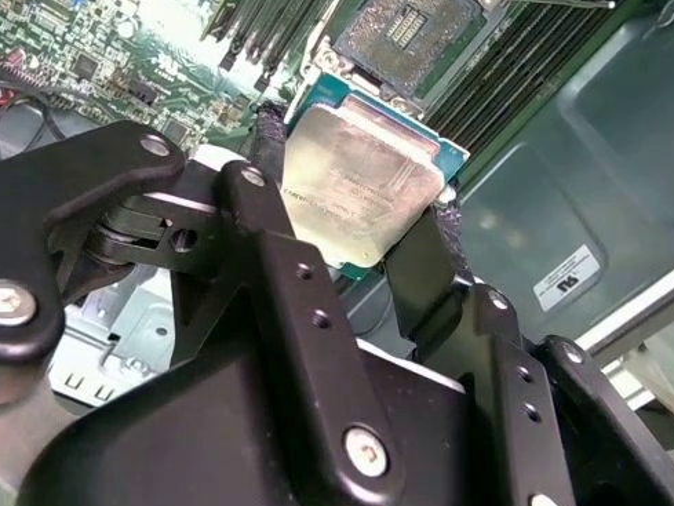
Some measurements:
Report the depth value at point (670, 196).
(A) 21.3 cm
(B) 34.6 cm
(A) 21.3 cm
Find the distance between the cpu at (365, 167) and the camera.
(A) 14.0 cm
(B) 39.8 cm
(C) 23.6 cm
(A) 14.0 cm
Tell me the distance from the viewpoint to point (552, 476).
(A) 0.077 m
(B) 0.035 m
(A) 0.077 m
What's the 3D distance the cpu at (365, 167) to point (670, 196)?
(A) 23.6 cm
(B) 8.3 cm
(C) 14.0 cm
(C) 14.0 cm
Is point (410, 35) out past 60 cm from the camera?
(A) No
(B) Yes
(A) No
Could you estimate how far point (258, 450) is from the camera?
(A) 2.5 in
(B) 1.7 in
(A) 2.5 in
